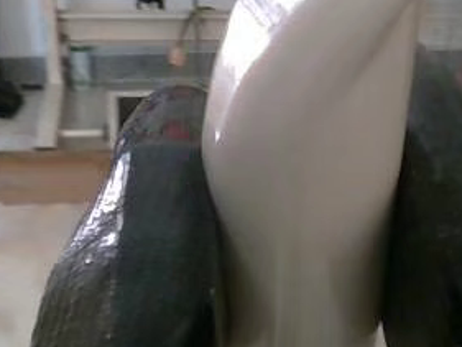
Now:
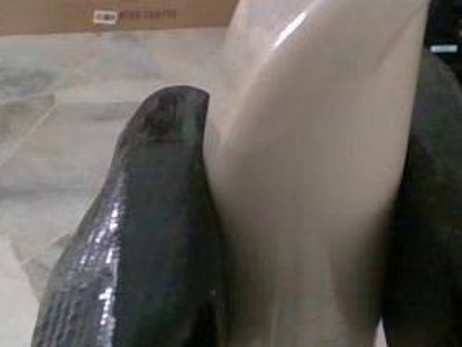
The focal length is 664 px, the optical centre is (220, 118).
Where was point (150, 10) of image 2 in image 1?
hidden
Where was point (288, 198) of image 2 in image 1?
moved
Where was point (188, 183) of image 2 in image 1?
on the gripper
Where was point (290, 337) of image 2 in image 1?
on the gripper
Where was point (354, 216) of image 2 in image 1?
on the gripper
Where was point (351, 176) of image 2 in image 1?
on the gripper
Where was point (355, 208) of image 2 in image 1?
on the gripper
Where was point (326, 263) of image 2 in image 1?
on the gripper
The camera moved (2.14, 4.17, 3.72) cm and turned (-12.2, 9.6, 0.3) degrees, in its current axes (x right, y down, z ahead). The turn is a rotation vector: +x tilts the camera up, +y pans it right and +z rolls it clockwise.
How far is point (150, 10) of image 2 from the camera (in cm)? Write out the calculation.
In image 1: hidden, so can't triangulate
Depth ≈ 139.4 cm
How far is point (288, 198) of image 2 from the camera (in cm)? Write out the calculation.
In image 1: it moved, so can't triangulate
Depth ≈ 6.3 cm
